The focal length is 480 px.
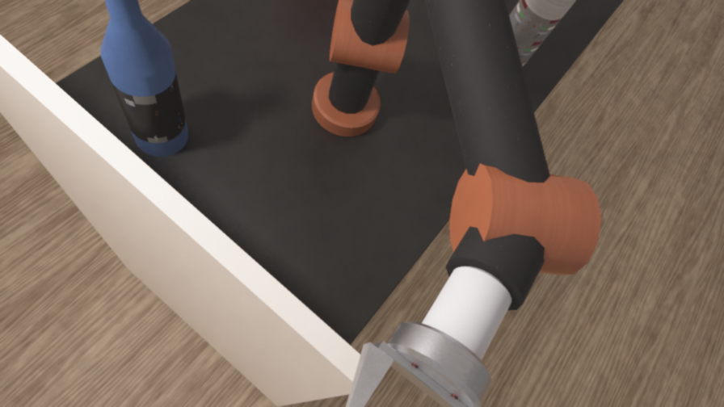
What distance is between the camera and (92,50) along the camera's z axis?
1.697m

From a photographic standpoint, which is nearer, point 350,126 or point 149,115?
point 149,115

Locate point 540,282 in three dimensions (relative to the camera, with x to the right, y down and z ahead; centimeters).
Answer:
(64.2, 28.4, 172.7)

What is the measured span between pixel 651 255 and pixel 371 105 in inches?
63.47

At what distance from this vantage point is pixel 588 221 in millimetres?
370

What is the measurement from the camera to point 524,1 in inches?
31.36

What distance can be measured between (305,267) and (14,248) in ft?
3.812

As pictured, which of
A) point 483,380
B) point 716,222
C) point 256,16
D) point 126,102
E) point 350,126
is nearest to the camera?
point 483,380

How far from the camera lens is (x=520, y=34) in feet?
2.718

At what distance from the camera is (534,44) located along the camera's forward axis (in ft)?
2.766

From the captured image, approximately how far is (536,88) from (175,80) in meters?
0.662

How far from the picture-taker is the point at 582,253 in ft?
1.231

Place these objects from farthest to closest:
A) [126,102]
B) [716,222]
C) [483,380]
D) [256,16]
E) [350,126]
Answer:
[716,222] → [256,16] → [350,126] → [126,102] → [483,380]

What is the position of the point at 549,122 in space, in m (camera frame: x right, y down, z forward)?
(0.799, -0.345, 2.039)

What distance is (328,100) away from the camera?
30.26 inches

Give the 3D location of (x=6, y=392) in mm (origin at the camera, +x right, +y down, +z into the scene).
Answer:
(-929, 493, 1252)

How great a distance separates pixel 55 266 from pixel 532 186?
1462 millimetres

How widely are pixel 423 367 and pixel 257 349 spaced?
0.404 meters

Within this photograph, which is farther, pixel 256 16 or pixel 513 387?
pixel 513 387

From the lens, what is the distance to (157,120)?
0.623m

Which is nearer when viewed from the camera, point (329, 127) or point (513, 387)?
point (329, 127)

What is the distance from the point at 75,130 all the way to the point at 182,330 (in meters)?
1.120

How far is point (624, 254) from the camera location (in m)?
1.855
